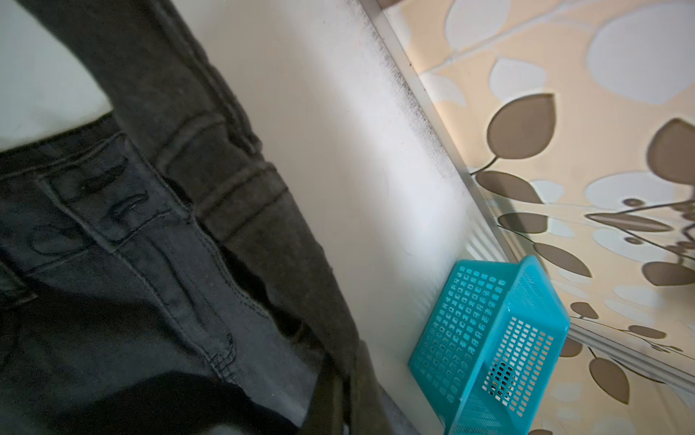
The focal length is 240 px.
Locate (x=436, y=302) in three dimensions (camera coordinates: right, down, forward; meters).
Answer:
(0.151, 0.136, 0.409)

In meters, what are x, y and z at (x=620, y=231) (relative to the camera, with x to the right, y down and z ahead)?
(0.382, 0.020, 0.337)

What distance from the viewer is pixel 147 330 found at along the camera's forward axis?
167 millimetres

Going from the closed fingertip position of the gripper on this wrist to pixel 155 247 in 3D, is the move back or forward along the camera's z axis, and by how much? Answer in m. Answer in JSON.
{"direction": "forward", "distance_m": 0.069}

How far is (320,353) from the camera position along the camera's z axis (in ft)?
0.265

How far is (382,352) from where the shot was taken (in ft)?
1.171

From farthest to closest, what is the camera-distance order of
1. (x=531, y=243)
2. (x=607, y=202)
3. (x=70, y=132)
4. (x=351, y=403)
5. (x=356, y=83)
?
1. (x=531, y=243)
2. (x=607, y=202)
3. (x=356, y=83)
4. (x=70, y=132)
5. (x=351, y=403)

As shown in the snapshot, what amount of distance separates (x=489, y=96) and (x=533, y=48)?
65 mm

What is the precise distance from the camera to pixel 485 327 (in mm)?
320

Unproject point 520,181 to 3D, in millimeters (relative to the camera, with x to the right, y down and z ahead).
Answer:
(264, -48, 368)

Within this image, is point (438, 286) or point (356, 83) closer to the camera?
point (356, 83)

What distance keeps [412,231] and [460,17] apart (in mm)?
228

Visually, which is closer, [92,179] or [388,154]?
[92,179]

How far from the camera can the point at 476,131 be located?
338mm

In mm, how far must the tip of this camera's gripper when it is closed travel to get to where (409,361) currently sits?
365

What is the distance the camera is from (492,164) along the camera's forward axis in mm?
371

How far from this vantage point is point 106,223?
150 mm

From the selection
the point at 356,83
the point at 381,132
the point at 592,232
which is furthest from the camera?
the point at 592,232

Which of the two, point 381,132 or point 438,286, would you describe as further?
point 438,286

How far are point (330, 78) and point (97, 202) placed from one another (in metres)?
0.201

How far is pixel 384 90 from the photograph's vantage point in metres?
0.273

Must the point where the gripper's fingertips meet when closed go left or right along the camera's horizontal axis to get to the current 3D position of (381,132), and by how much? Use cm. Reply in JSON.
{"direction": "right", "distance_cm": 4.1}

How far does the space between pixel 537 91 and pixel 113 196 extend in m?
0.373

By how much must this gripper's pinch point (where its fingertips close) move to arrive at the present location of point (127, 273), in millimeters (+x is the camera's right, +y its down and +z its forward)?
(-142, -15, 64)

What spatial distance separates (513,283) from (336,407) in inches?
13.06

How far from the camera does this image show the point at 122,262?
15.6 cm

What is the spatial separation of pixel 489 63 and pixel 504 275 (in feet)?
0.814
